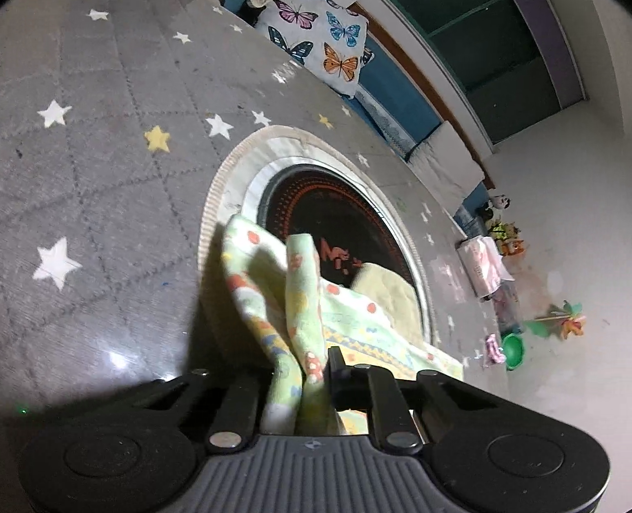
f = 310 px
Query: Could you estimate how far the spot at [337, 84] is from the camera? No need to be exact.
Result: around 1.30 m
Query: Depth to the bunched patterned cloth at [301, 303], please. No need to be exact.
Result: around 0.14 m
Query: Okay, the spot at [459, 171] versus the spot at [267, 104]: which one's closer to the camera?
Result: the spot at [267, 104]
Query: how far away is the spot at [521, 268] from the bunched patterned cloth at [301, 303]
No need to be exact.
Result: around 2.46 m
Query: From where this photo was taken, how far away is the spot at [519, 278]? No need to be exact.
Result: around 1.97 m
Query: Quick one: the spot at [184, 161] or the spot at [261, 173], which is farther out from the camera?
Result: the spot at [261, 173]
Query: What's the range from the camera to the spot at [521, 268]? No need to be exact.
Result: around 1.99 m
